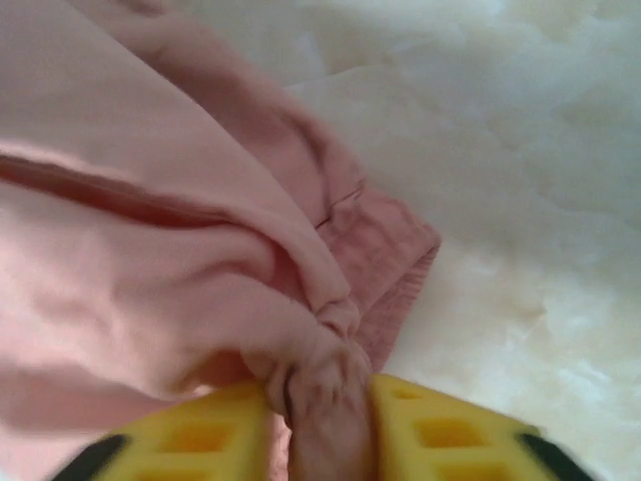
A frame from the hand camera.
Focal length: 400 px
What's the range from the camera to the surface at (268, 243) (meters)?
0.093 meters
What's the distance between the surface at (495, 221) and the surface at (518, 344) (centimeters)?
5.3 centimeters
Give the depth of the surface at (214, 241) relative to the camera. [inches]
3.3 inches
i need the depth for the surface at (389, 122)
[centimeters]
18.3 centimeters
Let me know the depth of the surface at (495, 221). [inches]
6.7 inches
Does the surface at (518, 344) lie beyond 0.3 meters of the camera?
Nope
